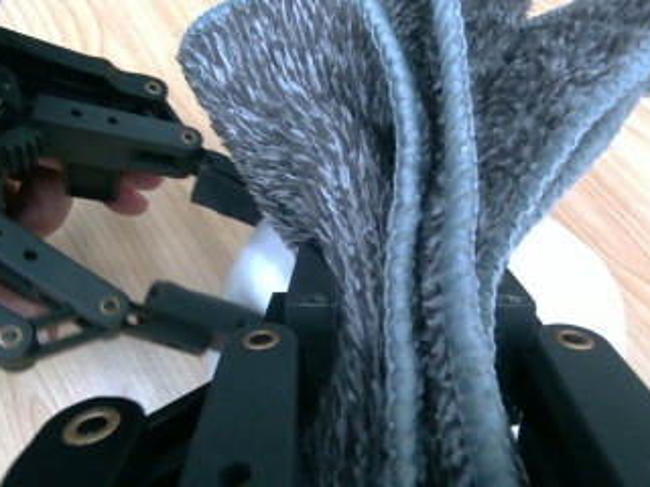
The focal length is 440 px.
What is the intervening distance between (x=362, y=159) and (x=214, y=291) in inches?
6.39

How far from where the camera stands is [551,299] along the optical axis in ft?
0.675

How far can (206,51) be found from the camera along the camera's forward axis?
109 mm

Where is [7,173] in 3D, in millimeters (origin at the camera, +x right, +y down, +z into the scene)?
(-98, -22, 142)

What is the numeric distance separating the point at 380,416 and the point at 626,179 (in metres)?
0.221

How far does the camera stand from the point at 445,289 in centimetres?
6.7

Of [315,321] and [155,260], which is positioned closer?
[315,321]

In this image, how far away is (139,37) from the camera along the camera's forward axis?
0.292m

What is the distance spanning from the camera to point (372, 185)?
87 mm

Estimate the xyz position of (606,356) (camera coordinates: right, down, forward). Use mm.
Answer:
(43, 17, 65)

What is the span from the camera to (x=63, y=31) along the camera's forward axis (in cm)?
30.2

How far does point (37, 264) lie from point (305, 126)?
0.079 metres

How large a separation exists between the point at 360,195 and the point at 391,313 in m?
0.026

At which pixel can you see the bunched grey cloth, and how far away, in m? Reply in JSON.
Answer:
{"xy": [433, 183], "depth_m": 0.079}

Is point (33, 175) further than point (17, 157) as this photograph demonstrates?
Yes

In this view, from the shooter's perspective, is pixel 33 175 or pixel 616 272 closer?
pixel 33 175

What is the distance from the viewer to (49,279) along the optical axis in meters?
0.118

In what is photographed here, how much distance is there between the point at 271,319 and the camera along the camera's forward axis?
8.4 cm
